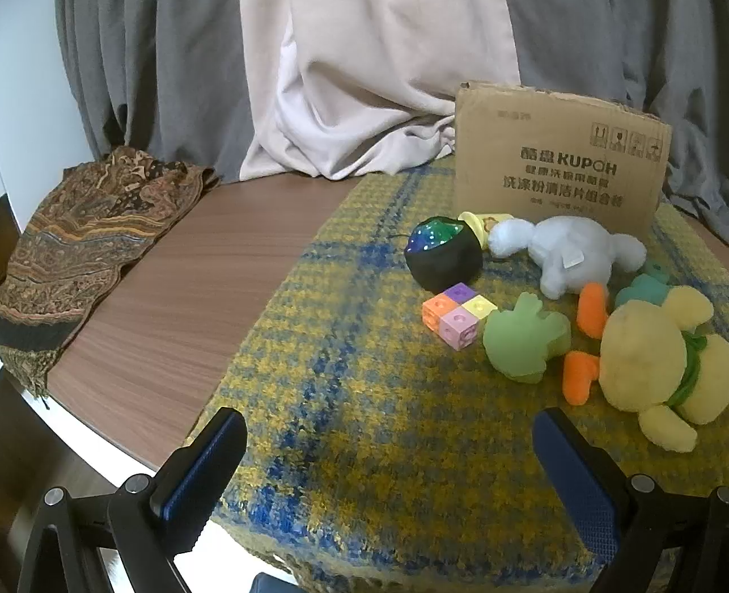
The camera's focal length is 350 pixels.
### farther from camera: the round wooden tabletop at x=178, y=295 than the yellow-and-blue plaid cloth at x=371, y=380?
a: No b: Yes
b

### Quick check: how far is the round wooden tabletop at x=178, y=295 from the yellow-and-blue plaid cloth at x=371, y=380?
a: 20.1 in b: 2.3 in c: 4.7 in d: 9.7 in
d

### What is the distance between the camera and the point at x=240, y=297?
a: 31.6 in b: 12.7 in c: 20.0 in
b

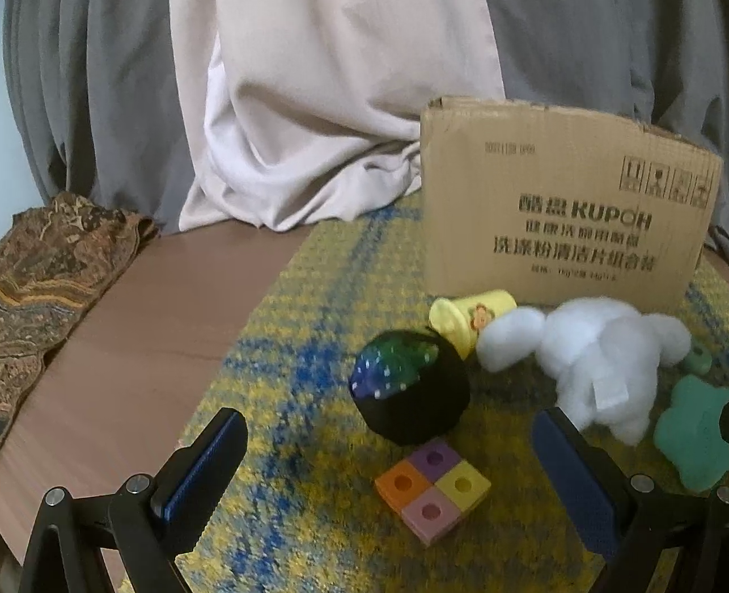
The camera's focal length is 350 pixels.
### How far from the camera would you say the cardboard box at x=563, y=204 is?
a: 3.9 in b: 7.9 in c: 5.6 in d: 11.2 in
b

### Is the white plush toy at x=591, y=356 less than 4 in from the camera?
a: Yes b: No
b

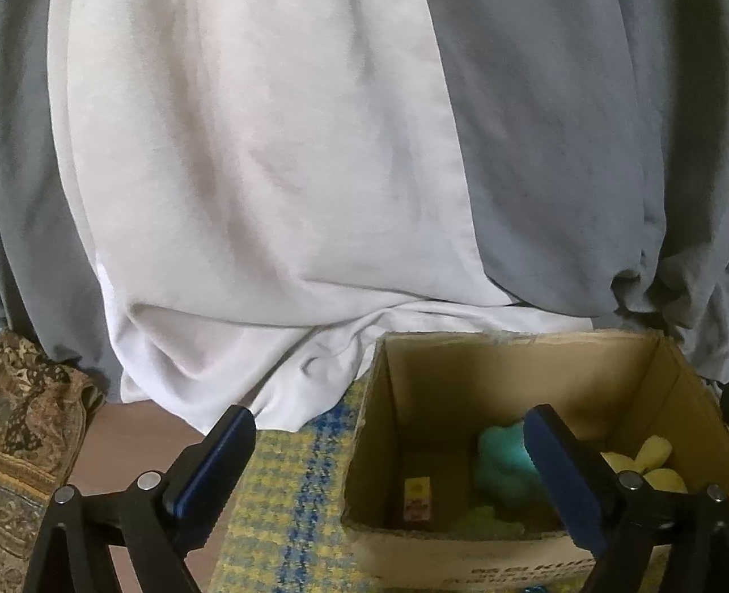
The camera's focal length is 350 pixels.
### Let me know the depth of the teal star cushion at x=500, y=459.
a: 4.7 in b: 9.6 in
b

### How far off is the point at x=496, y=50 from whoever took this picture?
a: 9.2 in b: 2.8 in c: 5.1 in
a

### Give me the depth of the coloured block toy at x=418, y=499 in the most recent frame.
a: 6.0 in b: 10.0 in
b

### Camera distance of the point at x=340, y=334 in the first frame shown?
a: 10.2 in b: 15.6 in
a

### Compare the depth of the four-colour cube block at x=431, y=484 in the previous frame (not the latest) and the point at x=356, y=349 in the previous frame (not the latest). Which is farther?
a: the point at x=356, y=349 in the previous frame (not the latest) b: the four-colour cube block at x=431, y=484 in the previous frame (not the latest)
a

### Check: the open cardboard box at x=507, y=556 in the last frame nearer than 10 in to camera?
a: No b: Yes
b

